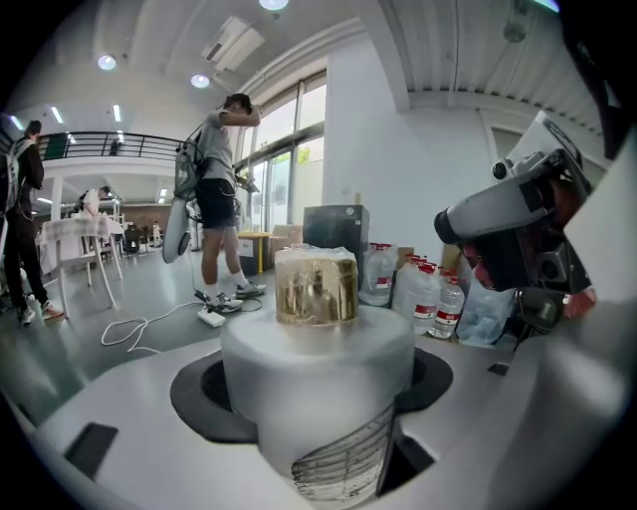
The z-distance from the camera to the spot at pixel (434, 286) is 84.0 centimeters.
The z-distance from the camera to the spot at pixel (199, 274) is 177.3 centimeters.
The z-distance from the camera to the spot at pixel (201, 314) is 85.8 centimeters.
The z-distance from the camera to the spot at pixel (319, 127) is 235.4 centimeters.
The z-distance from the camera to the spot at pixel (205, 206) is 78.8 centimeters.
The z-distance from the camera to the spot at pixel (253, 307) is 112.2 centimeters.
